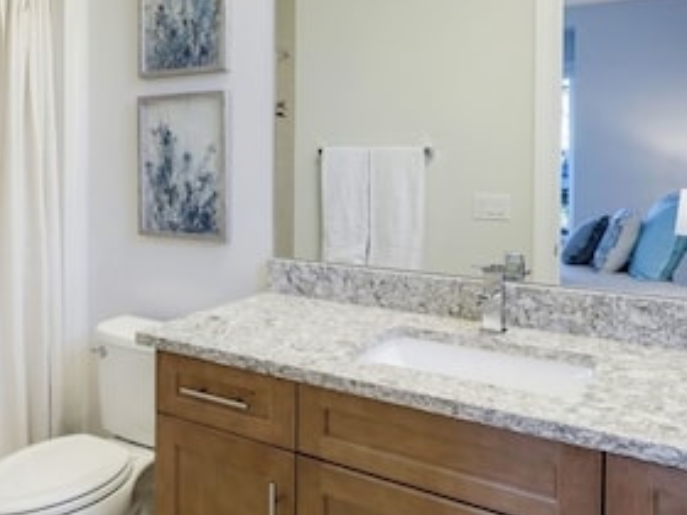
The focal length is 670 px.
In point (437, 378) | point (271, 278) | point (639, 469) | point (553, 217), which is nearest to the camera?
point (639, 469)

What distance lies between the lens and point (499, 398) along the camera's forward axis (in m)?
1.18

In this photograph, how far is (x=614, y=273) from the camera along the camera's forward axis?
63.2 inches

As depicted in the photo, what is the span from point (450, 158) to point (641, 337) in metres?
0.58

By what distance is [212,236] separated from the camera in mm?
2043

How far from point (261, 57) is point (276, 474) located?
1.14 meters

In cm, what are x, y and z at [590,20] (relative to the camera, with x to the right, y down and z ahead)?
(55, -54, 155)

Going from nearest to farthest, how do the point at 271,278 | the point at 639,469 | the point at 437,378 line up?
the point at 639,469, the point at 437,378, the point at 271,278

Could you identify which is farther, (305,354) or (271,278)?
(271,278)

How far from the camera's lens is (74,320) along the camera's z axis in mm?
2301

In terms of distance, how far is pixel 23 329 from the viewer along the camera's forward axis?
2.16 m

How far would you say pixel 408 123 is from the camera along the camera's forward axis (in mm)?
1767

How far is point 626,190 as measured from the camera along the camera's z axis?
1.57 meters

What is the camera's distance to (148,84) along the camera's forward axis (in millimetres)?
2105

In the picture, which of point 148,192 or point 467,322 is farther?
point 148,192

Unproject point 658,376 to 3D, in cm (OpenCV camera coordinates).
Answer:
(56, 20, 134)

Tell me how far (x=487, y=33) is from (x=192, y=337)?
1012 millimetres

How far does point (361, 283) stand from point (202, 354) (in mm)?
556

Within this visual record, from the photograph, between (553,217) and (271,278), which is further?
(271,278)

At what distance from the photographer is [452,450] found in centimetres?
119

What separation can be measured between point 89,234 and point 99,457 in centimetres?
83

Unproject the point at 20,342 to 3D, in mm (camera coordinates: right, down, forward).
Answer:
(-1081, 279, 2149)

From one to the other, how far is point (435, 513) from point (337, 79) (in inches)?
44.8
